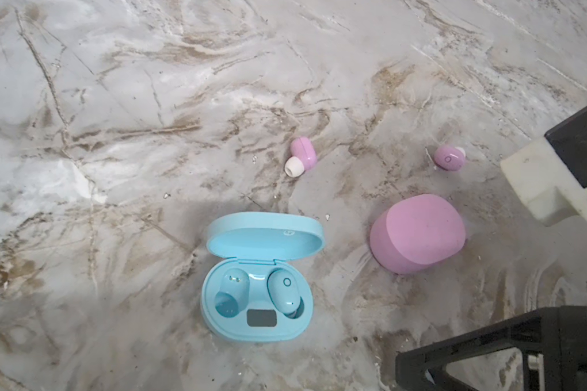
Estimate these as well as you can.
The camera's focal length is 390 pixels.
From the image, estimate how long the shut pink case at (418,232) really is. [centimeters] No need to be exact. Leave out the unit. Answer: 6
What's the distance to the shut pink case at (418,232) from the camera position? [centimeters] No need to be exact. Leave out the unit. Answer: 23
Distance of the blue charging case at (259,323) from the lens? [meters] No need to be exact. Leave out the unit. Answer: 0.19
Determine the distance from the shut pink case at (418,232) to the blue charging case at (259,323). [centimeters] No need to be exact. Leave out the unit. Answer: 11
